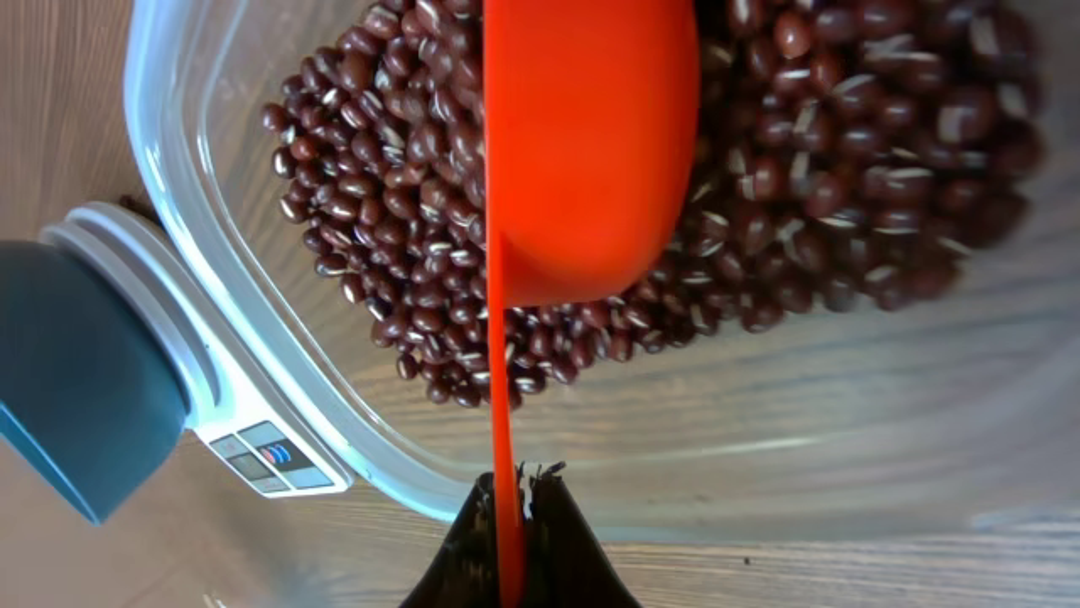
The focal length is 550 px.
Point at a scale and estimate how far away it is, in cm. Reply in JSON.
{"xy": [245, 421], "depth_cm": 33.1}
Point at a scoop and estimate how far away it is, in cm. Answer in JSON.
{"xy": [591, 61], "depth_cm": 7.9}
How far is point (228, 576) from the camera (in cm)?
79.0
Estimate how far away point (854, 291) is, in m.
0.088
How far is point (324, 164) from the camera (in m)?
0.126
